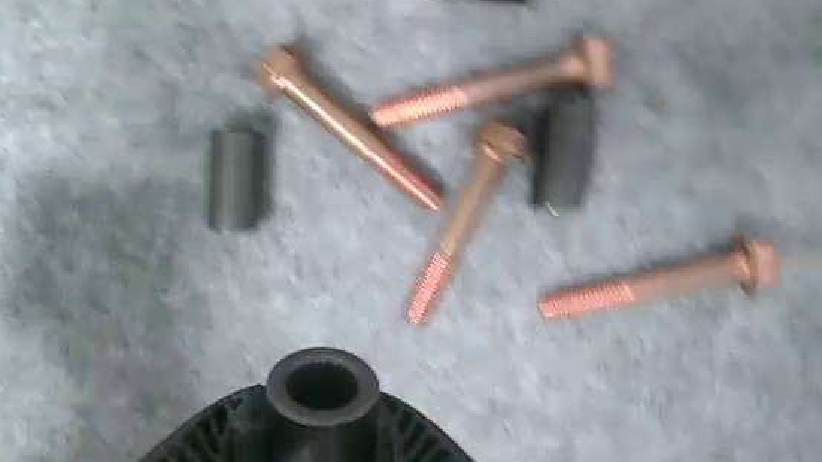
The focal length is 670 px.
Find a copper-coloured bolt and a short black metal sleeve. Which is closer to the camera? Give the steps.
Copper-coloured bolt: pixel (282, 75), depth ~ 21.2 cm
Short black metal sleeve: pixel (322, 392), depth ~ 12.7 cm
Comparison: 12.7 < 21.2
Closer to the camera: short black metal sleeve
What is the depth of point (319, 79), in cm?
22.6
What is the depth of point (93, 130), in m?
0.237
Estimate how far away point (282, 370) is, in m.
0.120
